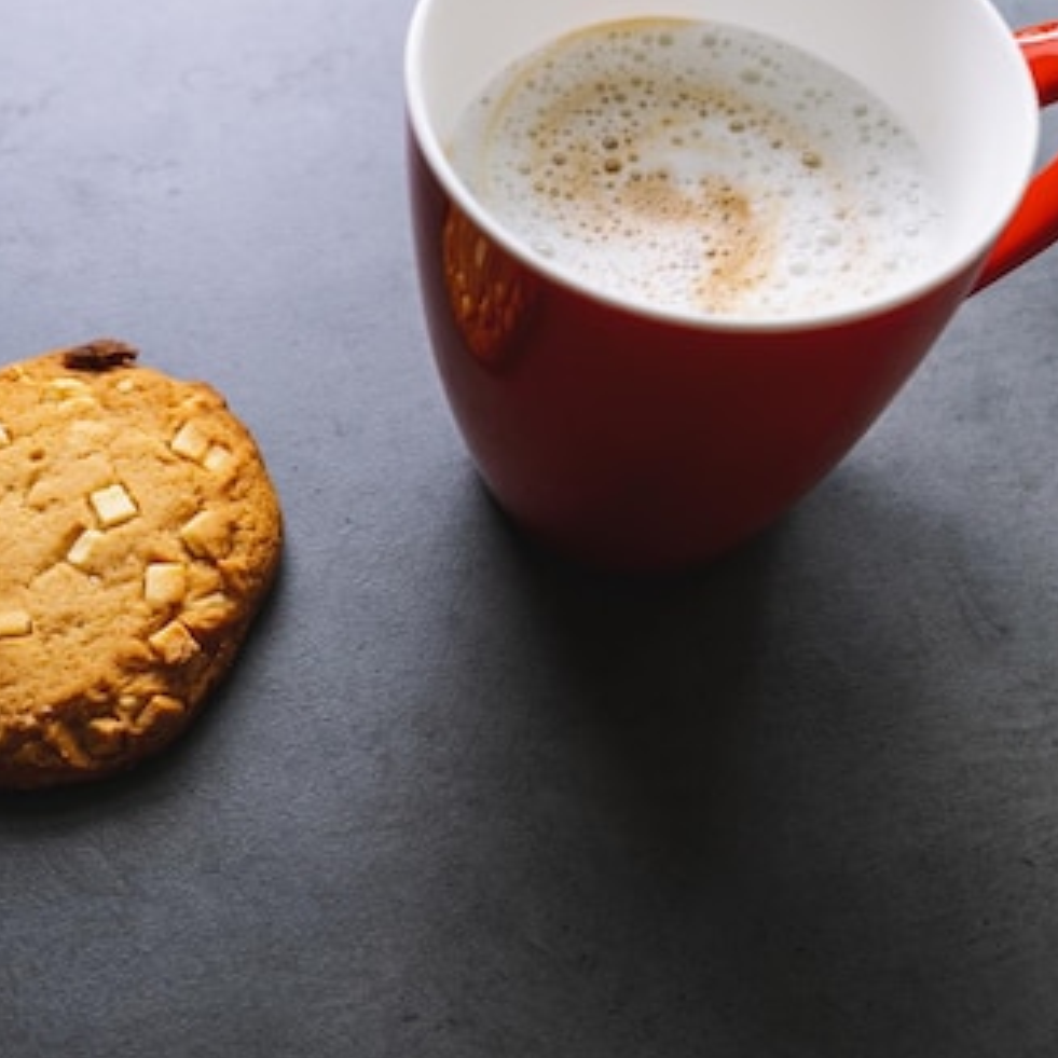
Q1. Guess how far the red mug is from the lens. (Unit: cm) Tell me briefly.
A1. Close to 32.8 cm.

Q2. Camera distance of the cookie (cm)? Tell me briefly.
A2. About 38.6 cm from the camera.

Q3. please estimate depth for the mug rim
(Unit: cm) Answer in a sentence.
A3. The camera is 32.0 cm from the mug rim.

Q4. Say how far the mug rim at (639, 305) is from the cookie at (46, 571). (Unit: cm) Tell me briefly.
A4. Estimated: 11.9 cm.

Q5. Is point (477, 687) less than 20 cm out from the lens? (yes/no)
A5. No

